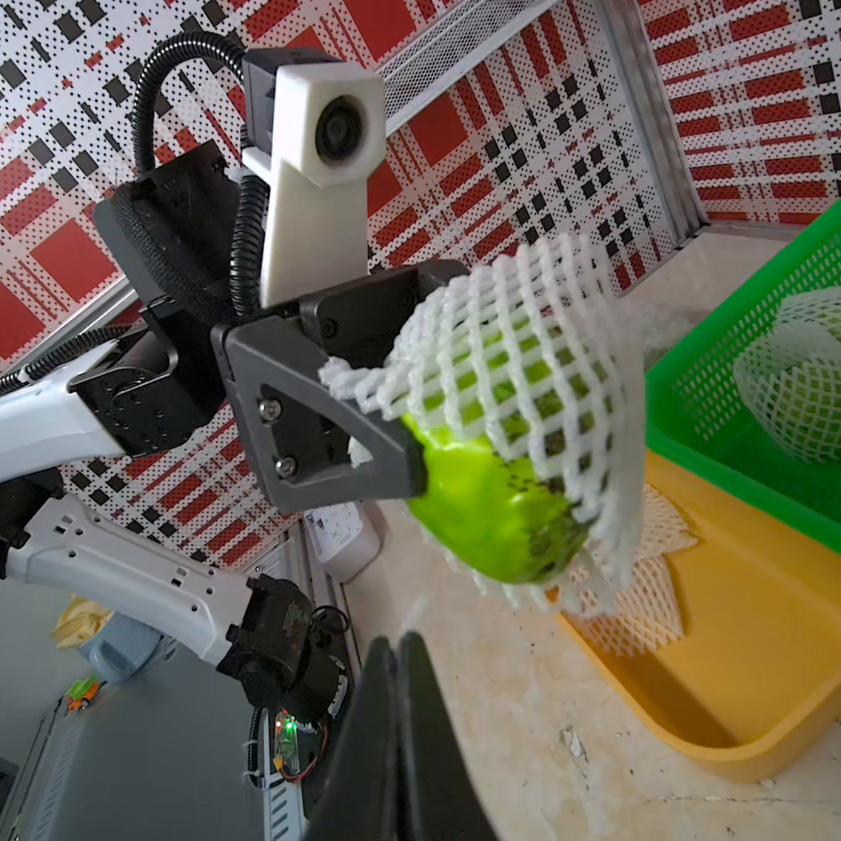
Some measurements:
My fingers reach the yellow tray at (739,694) once I move 23.9 centimeters right, 23.8 centimeters down and 15.7 centimeters forward.
